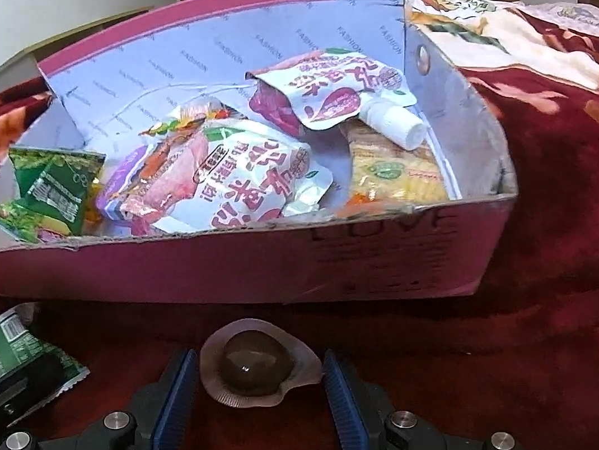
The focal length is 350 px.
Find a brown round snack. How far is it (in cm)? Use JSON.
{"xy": [257, 363], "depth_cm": 11.9}
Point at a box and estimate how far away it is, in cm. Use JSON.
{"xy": [114, 82], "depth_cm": 22.3}
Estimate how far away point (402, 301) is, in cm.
12.8
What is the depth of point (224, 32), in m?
0.188
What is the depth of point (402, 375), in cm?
10.9
